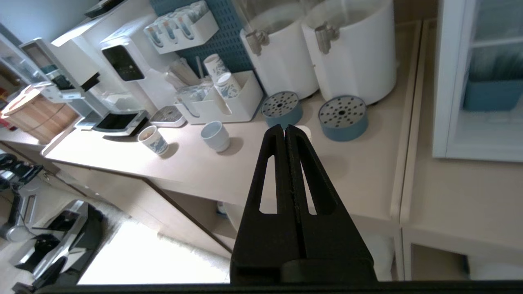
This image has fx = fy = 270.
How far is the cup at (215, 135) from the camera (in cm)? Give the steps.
Actual span ~ 9.9 cm
Endpoints: (207, 123), (225, 149)
Span in pixels = sqrt((225 - 207)**2 + (149 - 123)**2) = 32 px
Depth = focal length * actual span / span in pixels = 270 * 9.9 / 32 = 83.5 cm
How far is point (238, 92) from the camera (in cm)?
84.5
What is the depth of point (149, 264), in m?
1.765
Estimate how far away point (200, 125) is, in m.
0.993
